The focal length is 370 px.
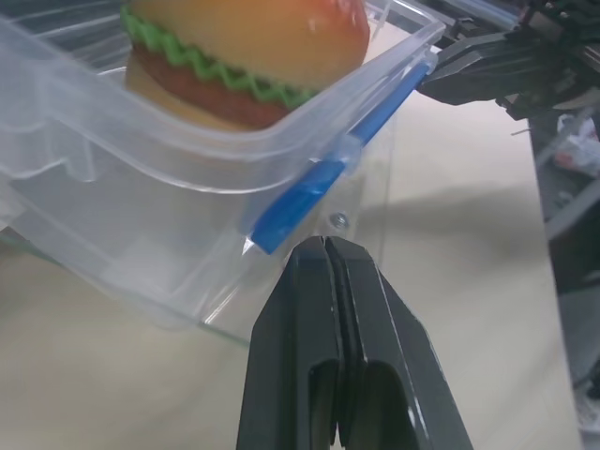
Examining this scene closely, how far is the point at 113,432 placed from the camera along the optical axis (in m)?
0.111

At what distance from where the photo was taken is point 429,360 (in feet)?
0.198

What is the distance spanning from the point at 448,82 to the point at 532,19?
0.054 meters

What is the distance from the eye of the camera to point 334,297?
0.219ft

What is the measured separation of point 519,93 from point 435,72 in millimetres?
52

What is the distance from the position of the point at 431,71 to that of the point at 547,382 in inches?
6.48

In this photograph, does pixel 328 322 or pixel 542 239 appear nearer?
pixel 328 322

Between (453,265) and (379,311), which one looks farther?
(453,265)

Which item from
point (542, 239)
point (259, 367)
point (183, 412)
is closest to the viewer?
point (259, 367)

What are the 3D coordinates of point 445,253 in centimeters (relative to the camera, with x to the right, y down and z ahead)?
(8.6, 1.6, 21.7)

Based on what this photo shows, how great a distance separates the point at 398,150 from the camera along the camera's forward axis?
27.9 cm

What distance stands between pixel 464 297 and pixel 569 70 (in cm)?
13.3

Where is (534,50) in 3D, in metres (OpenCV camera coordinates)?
(0.121, -0.091, 0.188)

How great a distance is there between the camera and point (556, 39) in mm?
186

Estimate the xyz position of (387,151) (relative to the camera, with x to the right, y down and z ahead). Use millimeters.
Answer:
(65, -56, 273)

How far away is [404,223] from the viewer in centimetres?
22.2

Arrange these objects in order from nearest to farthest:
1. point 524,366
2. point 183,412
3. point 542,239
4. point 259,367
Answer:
1. point 259,367
2. point 183,412
3. point 524,366
4. point 542,239

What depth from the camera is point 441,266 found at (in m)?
0.209

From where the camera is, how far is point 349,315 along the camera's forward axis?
6.4 cm

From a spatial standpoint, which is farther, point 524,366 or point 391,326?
point 524,366

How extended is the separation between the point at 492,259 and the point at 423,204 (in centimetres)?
5.4

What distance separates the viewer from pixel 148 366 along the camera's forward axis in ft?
0.412

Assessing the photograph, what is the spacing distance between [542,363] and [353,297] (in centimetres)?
17.4
